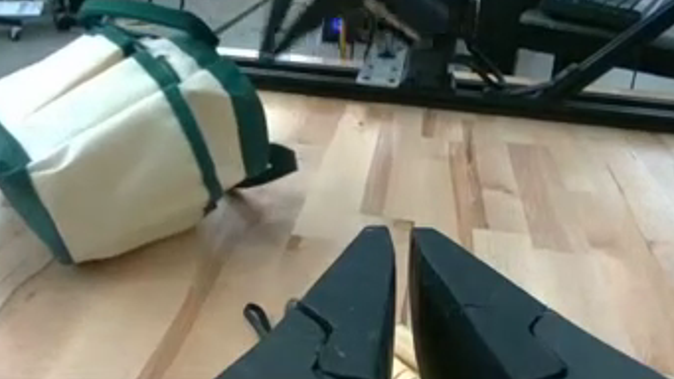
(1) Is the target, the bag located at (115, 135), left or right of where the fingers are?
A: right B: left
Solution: B
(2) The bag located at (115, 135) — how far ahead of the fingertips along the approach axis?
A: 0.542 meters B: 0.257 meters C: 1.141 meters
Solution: B
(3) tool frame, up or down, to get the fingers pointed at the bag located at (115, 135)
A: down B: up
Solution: A
